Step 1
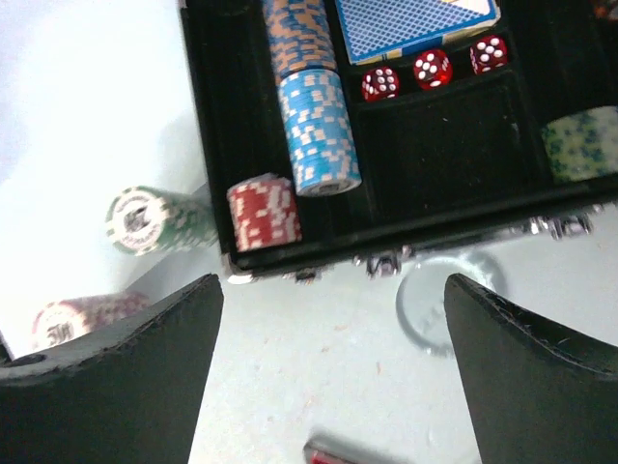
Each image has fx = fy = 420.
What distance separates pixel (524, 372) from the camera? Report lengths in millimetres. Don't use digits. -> Eighty-three millimetres.
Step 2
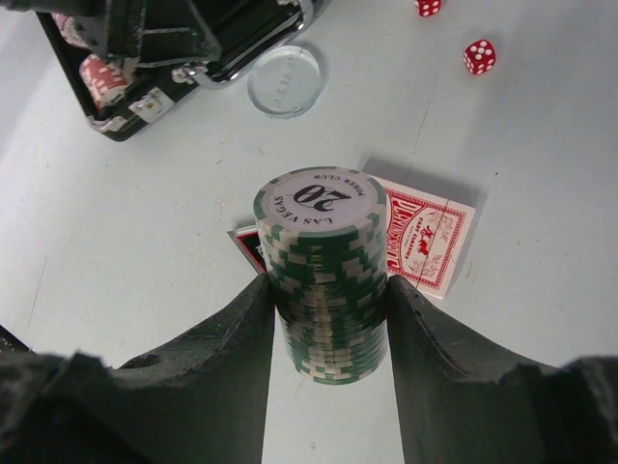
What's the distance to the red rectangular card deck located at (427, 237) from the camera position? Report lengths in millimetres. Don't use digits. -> Two hundred seventy-eight millimetres.
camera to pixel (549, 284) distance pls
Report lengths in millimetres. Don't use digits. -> Two hundred sixty-nine millimetres.
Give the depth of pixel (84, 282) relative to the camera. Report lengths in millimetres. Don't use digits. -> Three hundred sixty-nine millimetres.
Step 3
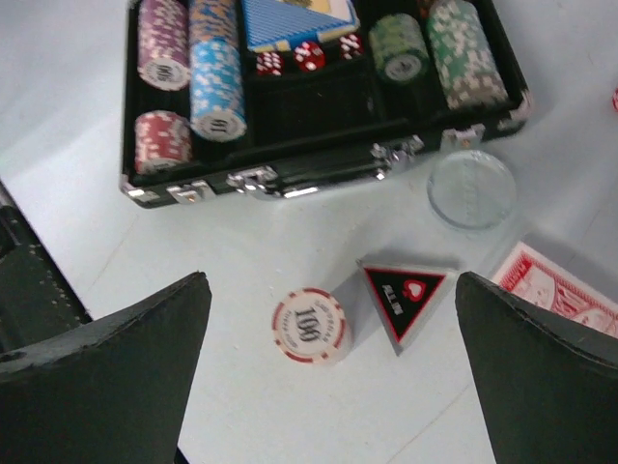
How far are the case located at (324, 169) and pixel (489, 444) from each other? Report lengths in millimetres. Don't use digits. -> Two hundred eight millimetres.
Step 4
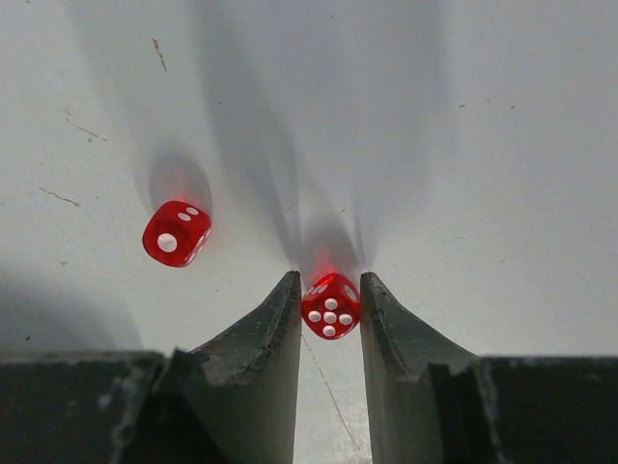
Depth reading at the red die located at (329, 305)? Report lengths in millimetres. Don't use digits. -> One hundred forty-four millimetres.
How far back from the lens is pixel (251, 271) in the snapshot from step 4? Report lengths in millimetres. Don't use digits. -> One hundred sixty-one millimetres.
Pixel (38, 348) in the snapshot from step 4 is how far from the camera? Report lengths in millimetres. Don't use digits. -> One hundred eighty-five millimetres.
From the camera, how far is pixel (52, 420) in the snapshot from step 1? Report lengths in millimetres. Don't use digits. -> Sixty-three millimetres.
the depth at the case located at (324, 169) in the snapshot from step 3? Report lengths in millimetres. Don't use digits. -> Three hundred millimetres.
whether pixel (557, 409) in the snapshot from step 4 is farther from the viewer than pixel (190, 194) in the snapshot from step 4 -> No.
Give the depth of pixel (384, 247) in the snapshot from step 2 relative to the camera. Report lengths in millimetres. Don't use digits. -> One hundred twenty-four millimetres.
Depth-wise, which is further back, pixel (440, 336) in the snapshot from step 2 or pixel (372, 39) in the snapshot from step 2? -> Pixel (372, 39) in the snapshot from step 2.
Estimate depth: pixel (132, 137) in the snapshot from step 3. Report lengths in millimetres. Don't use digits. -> Three hundred twenty-nine millimetres.
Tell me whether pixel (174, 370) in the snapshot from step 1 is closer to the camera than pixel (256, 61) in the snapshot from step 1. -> Yes.
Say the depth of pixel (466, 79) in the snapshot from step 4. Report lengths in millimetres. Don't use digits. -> One hundred thirty-one millimetres.
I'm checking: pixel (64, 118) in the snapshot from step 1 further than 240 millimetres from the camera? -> Yes.
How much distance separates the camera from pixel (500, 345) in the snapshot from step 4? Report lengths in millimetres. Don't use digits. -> One hundred fifty-nine millimetres.
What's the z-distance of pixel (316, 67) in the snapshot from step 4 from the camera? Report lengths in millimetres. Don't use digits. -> One hundred thirty-six millimetres.
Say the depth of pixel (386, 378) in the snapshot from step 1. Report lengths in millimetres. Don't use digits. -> Two hundred seventy-one millimetres.
